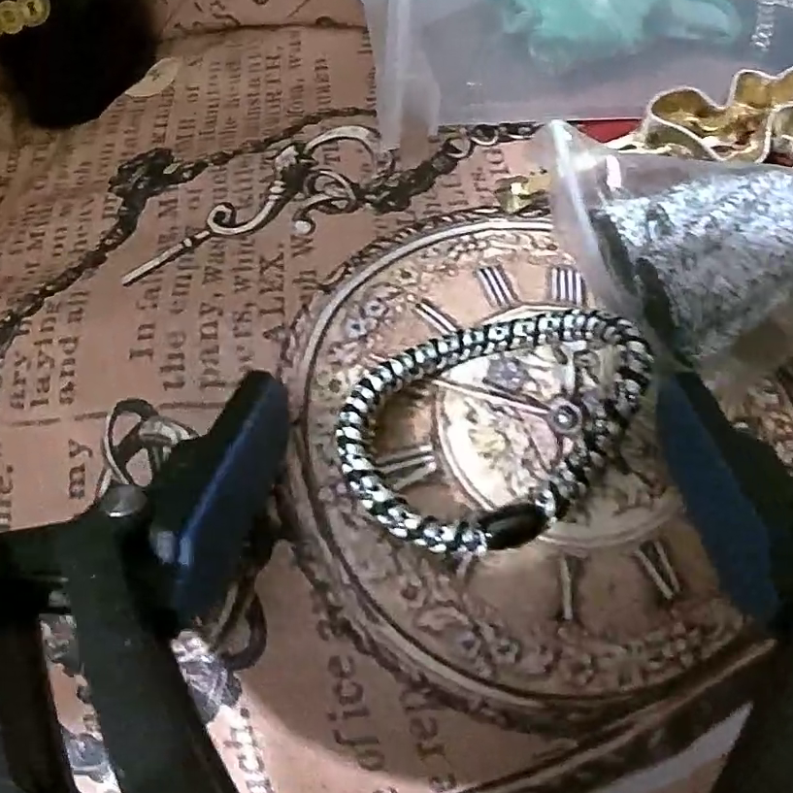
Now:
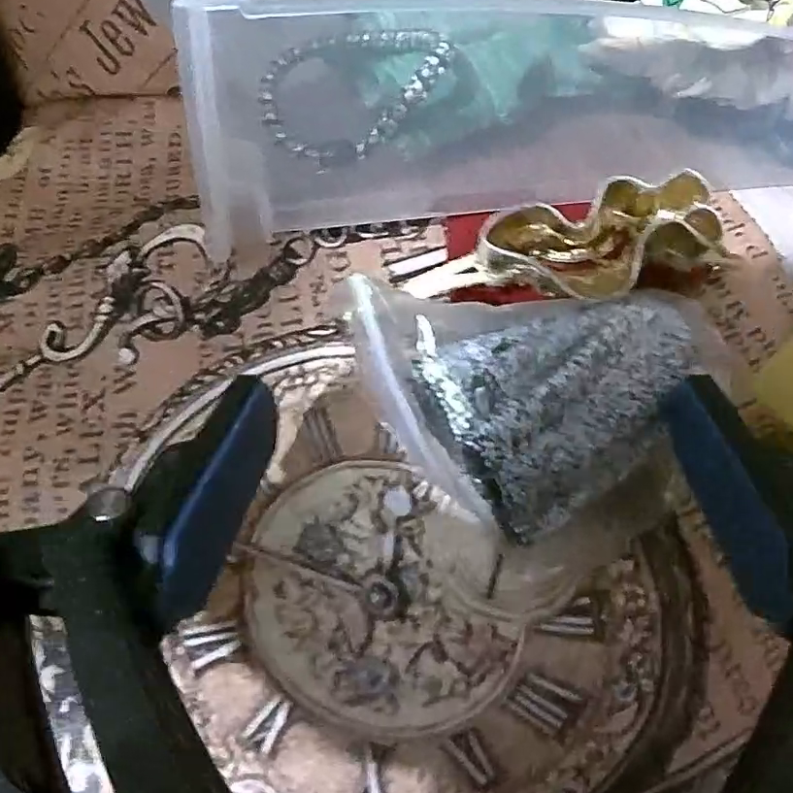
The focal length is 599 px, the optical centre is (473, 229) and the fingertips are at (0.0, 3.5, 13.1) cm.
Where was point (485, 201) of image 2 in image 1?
[619, 112]
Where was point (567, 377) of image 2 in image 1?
[725, 213]
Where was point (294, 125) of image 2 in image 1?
[473, 24]
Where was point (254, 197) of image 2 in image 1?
[428, 92]
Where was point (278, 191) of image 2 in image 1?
[447, 88]
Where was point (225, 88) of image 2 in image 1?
out of view
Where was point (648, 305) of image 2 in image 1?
[785, 172]
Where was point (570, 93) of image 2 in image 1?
[681, 35]
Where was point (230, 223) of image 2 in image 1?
[402, 116]
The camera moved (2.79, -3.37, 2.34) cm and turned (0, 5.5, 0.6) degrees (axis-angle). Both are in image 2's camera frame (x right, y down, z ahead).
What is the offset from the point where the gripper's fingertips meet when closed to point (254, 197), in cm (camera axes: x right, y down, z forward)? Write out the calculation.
Same point in image 1: (428, 92)
Lens distortion: too large to triangulate
Depth by eye ≈ 15.1 cm
Right of the camera ≈ -5.8 cm
Down from the camera ≈ -0.8 cm
From the fingertips = (right, down, depth) - fingertips = (-5.8, -0.8, 15.1) - (0.0, 3.5, 13.1) = (-5.8, -4.3, 2.0) cm
If I closed now, would that point be between the fingertips? no
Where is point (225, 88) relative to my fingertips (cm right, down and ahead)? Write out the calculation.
Same point in image 1: out of view, so can't triangulate
Depth by eye ≈ 12.2 cm
Right of the camera ≈ -5.5 cm
Down from the camera ≈ -3.1 cm
From the fingertips = (right, down, depth) - fingertips = (-5.5, -3.1, 12.2) - (0.0, 3.5, 13.1) = (-5.5, -6.6, -0.9) cm
If I closed now, would that point be between the fingertips? no
